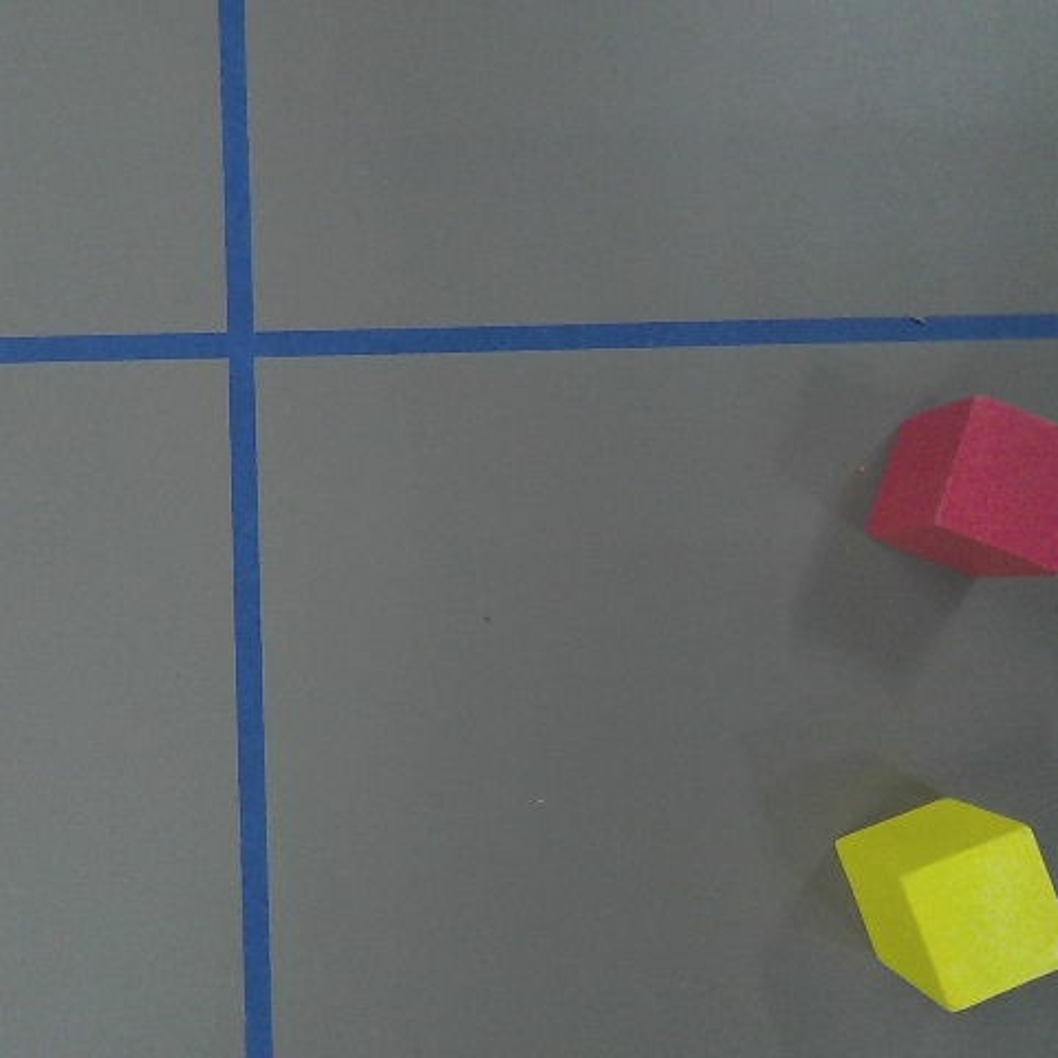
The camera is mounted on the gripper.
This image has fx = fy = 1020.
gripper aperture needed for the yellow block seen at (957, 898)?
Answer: Looks like 68 mm.
